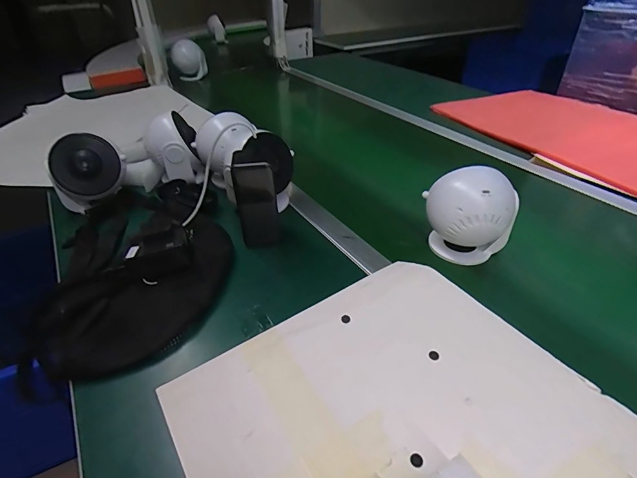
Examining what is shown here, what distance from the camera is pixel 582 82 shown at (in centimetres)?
100.0

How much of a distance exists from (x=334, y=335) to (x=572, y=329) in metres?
0.984

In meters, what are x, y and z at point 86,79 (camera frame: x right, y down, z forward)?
(-0.769, -0.531, 1.225)

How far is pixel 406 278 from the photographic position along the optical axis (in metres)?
0.473

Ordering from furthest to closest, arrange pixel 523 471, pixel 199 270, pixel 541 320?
1. pixel 541 320
2. pixel 199 270
3. pixel 523 471

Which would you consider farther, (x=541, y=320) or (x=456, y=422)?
(x=541, y=320)

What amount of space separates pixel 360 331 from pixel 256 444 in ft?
0.512

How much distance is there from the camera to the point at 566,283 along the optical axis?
1091 mm

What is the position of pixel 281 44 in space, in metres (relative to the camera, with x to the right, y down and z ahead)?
(-0.135, -0.720, 1.365)

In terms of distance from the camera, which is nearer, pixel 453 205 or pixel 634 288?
pixel 453 205

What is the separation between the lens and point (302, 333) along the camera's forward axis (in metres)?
0.412

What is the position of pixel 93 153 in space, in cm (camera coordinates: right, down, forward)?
(-35.2, -13.4, 57.7)

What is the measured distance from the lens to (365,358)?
1.272ft

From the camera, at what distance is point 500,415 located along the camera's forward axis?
0.334 metres

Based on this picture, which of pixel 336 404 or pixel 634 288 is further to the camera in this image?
pixel 634 288

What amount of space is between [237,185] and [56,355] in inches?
10.76

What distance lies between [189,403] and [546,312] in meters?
1.117

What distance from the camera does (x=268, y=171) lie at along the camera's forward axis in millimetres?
484

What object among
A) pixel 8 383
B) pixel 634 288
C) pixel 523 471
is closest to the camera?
pixel 523 471

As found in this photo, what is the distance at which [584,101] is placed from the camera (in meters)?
1.012

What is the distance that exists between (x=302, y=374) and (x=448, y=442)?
144 mm

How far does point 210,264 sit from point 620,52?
1.099m

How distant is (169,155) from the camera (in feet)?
2.040
